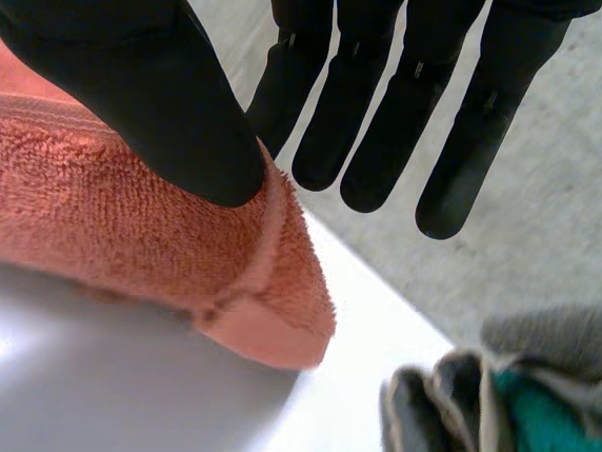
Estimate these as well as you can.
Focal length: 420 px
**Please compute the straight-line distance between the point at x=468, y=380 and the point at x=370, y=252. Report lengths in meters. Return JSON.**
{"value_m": 0.317}

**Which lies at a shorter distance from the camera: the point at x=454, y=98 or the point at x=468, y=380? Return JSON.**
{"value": "point at x=468, y=380"}

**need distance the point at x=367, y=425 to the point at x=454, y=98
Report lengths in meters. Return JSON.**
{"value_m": 0.416}

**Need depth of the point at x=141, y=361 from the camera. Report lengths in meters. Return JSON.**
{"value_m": 0.180}

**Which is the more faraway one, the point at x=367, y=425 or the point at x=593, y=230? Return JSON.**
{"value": "point at x=593, y=230"}

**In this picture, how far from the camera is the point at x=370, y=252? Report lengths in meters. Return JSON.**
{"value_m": 0.579}

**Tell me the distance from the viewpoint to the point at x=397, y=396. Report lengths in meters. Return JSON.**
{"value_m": 0.287}

